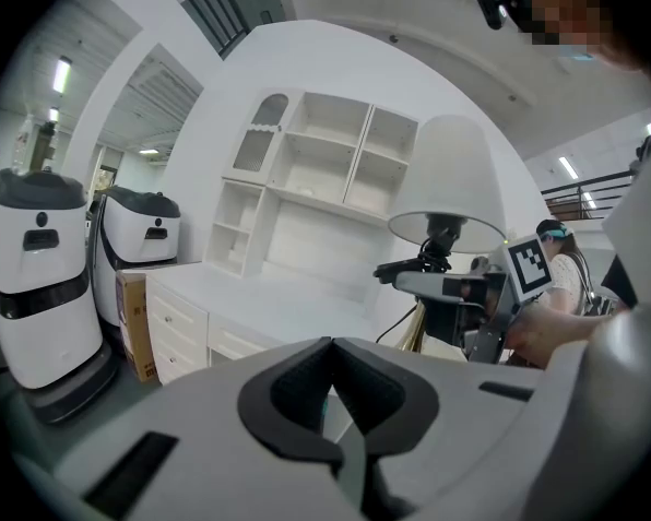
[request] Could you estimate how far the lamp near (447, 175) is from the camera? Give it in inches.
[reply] It's about 5.6 inches away.
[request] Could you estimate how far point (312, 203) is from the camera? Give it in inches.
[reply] It's about 35.5 inches away.
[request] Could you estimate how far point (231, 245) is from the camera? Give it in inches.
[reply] It's about 42.1 inches away.
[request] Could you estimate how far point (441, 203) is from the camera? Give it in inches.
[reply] It's about 5.6 inches away.
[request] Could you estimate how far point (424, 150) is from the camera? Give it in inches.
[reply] It's about 6.8 inches away.
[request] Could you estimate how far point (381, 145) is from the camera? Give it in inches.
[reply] It's about 36.9 inches away.
